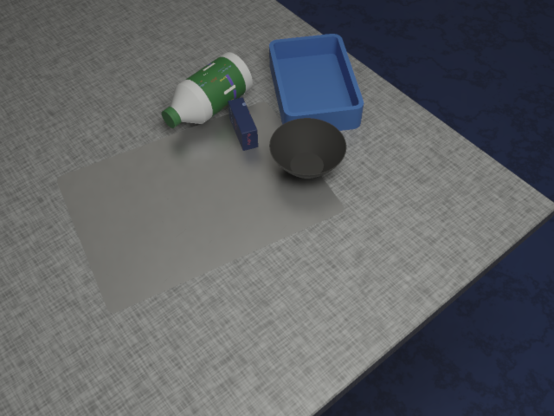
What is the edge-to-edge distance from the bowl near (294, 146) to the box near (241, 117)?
Around 1.1 inches
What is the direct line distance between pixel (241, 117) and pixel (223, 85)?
Around 2.4 inches
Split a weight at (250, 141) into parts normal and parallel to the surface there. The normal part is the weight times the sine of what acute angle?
Around 0 deg
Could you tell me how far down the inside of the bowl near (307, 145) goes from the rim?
Around 1.7 inches
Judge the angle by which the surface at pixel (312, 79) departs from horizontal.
Around 0 deg
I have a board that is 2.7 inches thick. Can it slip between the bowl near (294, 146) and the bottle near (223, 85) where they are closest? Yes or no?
Yes
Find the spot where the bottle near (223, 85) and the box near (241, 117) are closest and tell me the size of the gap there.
Around 0.2 inches
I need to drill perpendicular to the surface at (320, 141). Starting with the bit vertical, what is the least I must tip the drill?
Around 53 deg
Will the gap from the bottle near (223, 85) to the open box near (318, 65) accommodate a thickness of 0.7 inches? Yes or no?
Yes
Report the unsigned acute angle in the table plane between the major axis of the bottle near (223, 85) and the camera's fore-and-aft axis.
Around 44 deg
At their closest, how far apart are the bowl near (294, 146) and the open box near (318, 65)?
Around 0.3 inches
